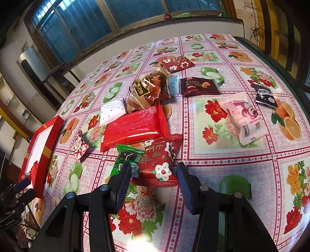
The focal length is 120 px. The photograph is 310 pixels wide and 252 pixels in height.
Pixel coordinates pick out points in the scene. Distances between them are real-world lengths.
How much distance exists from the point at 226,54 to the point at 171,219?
0.41m

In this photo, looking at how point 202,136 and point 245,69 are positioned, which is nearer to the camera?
point 202,136

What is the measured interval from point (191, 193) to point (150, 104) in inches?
5.98

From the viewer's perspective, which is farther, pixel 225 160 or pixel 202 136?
pixel 202 136

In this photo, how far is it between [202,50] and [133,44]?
42.69 inches

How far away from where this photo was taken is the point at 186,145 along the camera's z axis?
0.14 meters

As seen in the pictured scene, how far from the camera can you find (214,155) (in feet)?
0.41

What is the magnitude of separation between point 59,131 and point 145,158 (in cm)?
32.5

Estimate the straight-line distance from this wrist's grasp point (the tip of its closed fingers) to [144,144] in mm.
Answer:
45

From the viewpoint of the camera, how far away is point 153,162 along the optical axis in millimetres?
122

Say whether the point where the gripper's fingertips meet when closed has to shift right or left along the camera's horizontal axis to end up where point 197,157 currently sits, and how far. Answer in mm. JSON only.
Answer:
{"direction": "right", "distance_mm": 50}

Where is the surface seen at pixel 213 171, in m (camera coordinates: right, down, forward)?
(0.067, 0.043, 0.115)

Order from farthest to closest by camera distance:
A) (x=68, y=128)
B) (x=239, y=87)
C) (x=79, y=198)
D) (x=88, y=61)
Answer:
(x=88, y=61) > (x=68, y=128) > (x=239, y=87) > (x=79, y=198)

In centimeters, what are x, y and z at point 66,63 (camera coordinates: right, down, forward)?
(-142.8, -114.3, 129.7)

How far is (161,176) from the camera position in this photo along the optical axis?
4.48 inches

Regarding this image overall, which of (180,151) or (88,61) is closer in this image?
(180,151)

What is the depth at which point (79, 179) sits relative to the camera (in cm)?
16.7

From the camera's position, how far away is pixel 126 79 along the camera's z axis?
31.2cm

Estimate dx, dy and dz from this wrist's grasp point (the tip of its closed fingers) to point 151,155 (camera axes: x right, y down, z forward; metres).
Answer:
(-0.003, -0.012, 0.000)

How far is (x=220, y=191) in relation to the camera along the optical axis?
0.329ft

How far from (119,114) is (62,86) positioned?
1489mm

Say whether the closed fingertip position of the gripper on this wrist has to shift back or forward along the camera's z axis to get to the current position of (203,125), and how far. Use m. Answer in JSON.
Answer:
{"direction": "forward", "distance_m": 0.023}

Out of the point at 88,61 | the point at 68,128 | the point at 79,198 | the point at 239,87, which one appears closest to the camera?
the point at 79,198

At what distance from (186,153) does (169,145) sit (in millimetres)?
26

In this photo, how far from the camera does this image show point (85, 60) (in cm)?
122.6

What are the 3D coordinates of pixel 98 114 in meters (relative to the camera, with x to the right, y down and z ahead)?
(-0.130, -0.047, 0.258)

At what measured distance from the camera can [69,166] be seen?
0.634 ft
